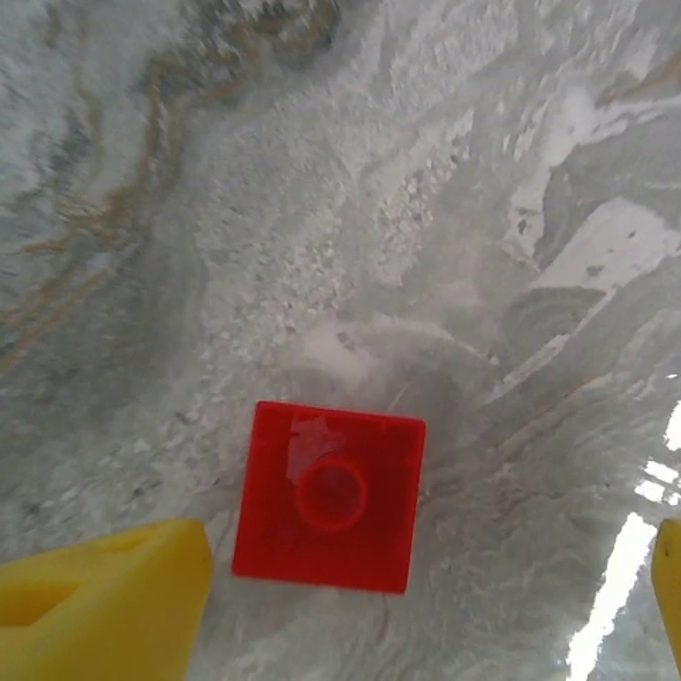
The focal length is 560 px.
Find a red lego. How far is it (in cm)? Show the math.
Pixel: (332, 475)
Endpoints: (318, 585), (340, 411)
Size in pixels = √((340 − 318)² + (585 − 411)²) = 175 px
Real size ≈ 3.2 cm
Depth = focal length × real size ÷ size in pixels = 560 × 3.2 ÷ 175 = 10.2 cm
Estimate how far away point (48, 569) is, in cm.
7.2
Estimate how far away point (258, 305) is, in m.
0.127
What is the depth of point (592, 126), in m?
0.136
